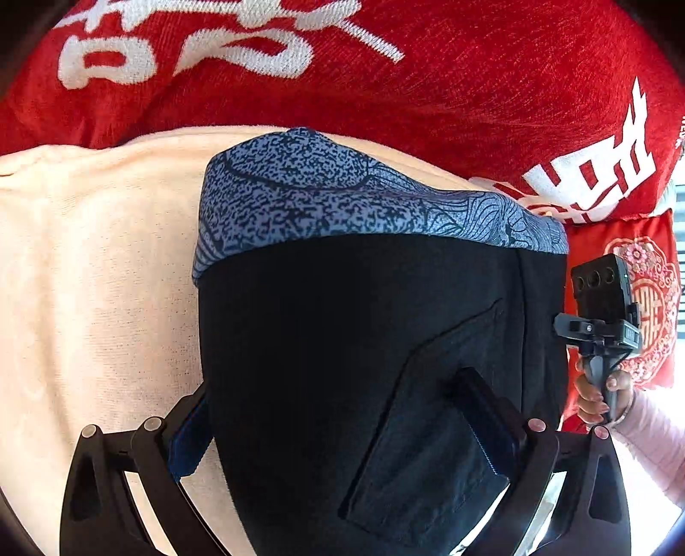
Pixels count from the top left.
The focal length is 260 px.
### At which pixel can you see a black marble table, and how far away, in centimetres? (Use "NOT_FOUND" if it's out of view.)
NOT_FOUND

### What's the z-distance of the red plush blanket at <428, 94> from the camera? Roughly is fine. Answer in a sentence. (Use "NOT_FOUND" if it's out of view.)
I'd estimate 11 cm.

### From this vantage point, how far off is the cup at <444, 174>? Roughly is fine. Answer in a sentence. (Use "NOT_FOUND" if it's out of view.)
NOT_FOUND

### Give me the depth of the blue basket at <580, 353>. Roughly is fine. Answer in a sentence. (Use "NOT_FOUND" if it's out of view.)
NOT_FOUND

